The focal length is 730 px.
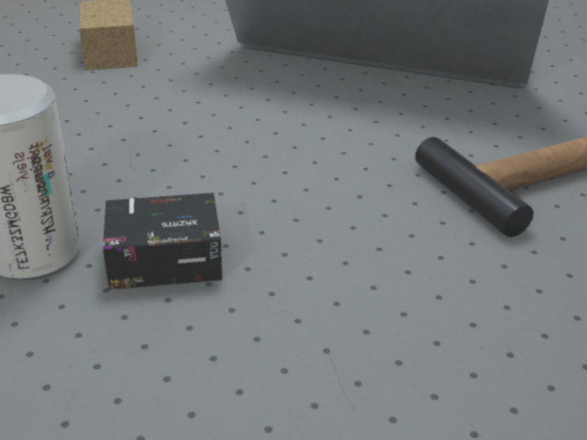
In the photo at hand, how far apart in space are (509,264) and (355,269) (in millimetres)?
107

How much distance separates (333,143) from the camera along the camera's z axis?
0.642 m

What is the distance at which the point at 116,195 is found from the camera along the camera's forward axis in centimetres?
56.5

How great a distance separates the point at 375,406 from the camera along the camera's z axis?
40.3 cm

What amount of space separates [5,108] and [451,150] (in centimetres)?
33.7

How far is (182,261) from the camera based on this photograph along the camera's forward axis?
0.471 m

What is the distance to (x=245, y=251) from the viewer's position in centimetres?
51.2

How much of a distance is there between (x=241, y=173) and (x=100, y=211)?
0.119 meters

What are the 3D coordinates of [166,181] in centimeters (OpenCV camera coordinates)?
(-10.2, -3.1, 58.3)

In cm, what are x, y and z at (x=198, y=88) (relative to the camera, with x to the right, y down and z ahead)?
(-9.5, -13.2, 72.6)

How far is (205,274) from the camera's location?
0.480m

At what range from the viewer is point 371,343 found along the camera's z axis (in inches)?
17.44

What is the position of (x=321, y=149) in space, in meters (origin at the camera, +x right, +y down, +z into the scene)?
(0.024, -0.061, 0.632)

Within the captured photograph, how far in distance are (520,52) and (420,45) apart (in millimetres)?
95

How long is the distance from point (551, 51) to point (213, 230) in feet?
1.723

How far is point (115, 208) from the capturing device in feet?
1.606

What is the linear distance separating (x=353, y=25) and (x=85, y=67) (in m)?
0.280

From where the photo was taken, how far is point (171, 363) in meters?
0.424
